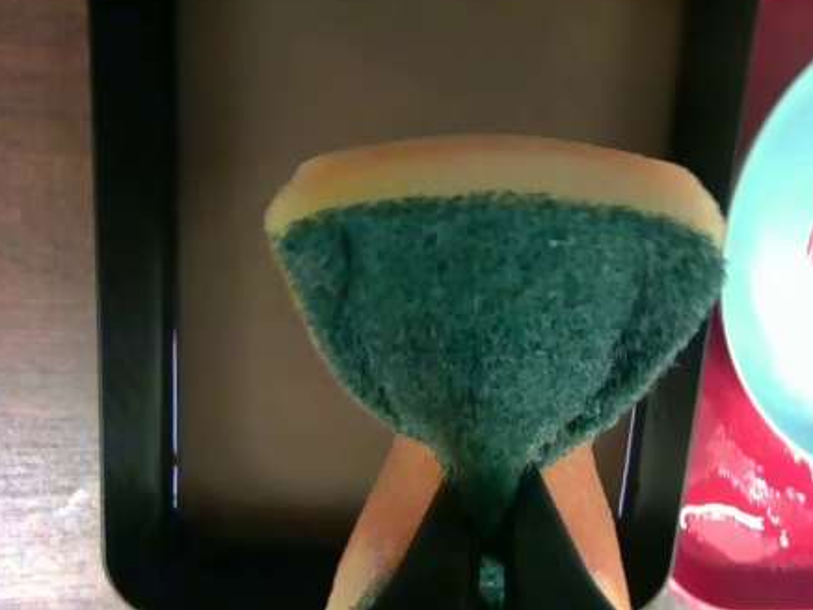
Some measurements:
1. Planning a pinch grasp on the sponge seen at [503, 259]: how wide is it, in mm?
Approx. 47 mm
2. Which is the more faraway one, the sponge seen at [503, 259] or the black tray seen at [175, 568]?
The black tray
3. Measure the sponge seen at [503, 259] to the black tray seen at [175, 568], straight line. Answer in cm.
Approx. 20.9 cm
